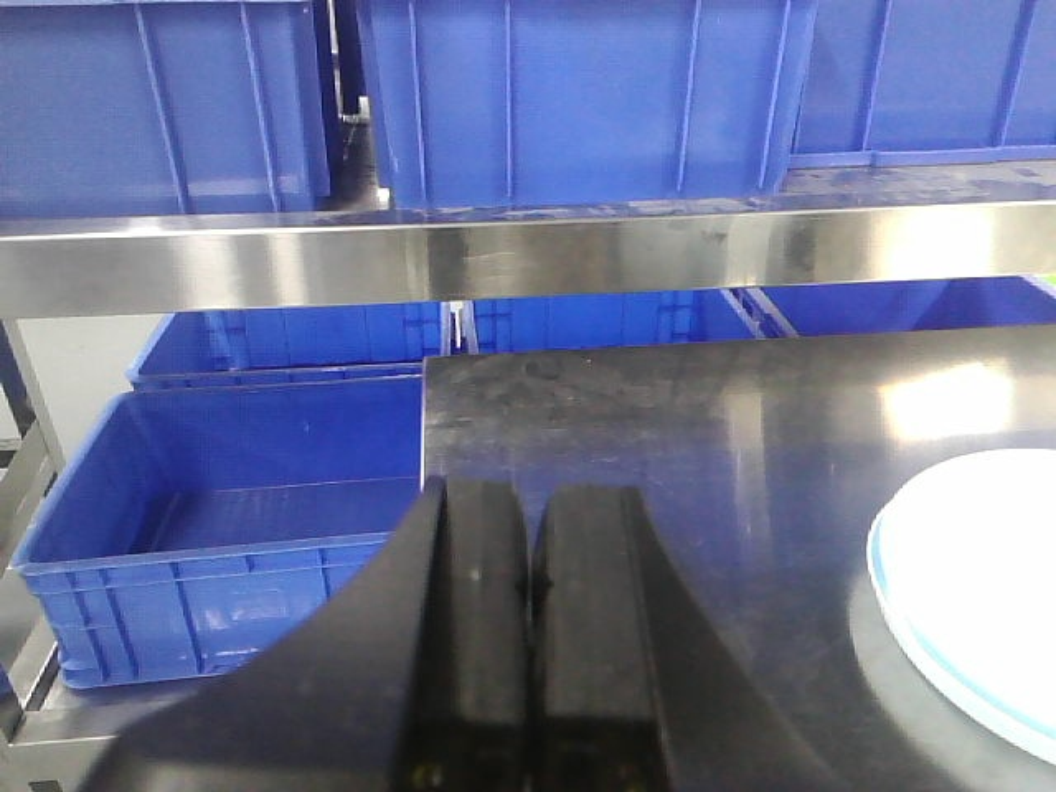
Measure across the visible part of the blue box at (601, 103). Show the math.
Actual size ≈ 31.8 cm
Endpoints: (372, 103), (797, 103)
Apparent size = 797 − 372 = 425 px
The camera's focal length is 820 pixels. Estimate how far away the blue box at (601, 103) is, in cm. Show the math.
Depth = focal length × actual size ÷ apparent size = 820 × 31.8 ÷ 425 = 61.4 cm
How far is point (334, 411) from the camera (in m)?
1.126
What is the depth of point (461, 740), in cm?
7.5
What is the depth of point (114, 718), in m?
0.836
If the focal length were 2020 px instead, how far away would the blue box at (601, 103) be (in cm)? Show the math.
Depth = focal length × actual size ÷ apparent size = 2020 × 31.8 ÷ 425 = 151.1 cm
